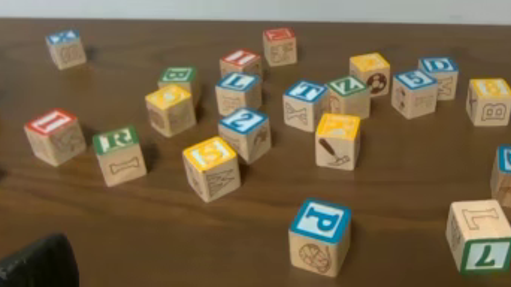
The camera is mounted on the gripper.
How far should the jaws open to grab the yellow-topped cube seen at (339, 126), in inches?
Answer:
1.3 in
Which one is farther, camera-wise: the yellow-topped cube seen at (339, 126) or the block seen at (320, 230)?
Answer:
The yellow-topped cube
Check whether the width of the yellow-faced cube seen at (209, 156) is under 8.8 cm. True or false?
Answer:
True
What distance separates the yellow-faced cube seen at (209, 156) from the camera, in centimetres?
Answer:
34.6 cm
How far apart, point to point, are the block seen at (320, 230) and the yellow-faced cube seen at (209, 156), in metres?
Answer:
0.106 m
